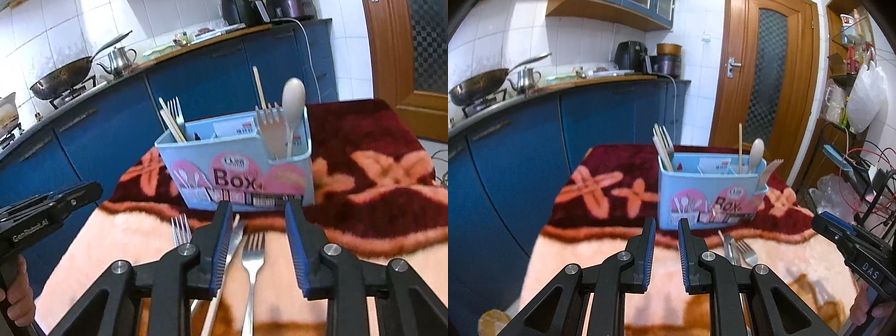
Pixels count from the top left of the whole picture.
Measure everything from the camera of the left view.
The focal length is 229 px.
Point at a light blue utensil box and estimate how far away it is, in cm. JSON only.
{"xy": [242, 166], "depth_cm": 25.4}
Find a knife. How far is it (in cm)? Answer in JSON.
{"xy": [236, 242], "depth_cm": 24.0}
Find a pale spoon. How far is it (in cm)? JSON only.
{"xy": [292, 103], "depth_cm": 26.2}
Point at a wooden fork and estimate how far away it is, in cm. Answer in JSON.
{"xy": [271, 129], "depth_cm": 22.1}
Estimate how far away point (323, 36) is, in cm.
133.7
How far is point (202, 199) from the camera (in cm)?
30.0
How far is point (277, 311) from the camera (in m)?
0.17
